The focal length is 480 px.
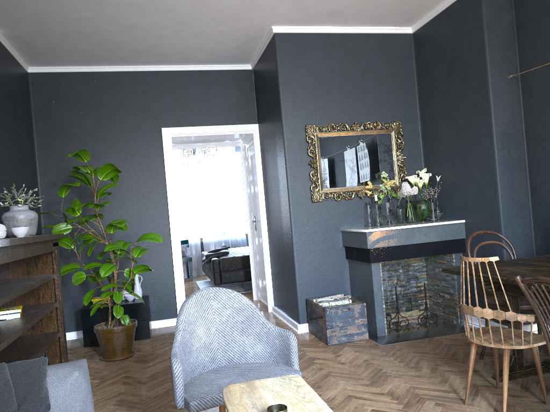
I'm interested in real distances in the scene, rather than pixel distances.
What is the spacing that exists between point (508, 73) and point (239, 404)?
3.65m

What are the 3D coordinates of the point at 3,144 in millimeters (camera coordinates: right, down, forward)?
(-2357, -600, 4135)

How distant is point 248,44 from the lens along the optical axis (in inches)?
199

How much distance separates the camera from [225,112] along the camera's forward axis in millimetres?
5683

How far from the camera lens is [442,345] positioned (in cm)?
384

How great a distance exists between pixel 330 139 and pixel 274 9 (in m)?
1.32

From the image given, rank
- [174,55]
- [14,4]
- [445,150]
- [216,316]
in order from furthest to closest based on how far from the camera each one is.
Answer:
[174,55] → [445,150] → [14,4] → [216,316]

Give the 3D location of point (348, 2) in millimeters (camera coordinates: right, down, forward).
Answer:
(659, -1882, 4250)

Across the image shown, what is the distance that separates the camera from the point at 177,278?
5477mm

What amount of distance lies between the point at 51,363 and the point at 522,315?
349 cm

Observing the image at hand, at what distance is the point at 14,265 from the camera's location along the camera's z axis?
3851 millimetres

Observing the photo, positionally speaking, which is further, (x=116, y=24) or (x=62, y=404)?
(x=116, y=24)

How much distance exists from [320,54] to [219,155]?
5713 millimetres

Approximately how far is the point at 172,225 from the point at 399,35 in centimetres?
322

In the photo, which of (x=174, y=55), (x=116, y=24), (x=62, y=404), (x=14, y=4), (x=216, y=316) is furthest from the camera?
(x=174, y=55)

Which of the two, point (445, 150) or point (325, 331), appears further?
point (445, 150)

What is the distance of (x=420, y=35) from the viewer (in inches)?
192

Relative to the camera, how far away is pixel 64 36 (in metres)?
4.45

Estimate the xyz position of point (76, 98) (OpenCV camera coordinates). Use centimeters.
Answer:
(-221, -128, 530)

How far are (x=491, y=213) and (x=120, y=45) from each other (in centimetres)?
387

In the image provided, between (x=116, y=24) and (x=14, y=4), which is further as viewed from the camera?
(x=116, y=24)

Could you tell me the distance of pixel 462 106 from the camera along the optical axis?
4307 millimetres

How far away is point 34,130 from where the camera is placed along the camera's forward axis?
519cm
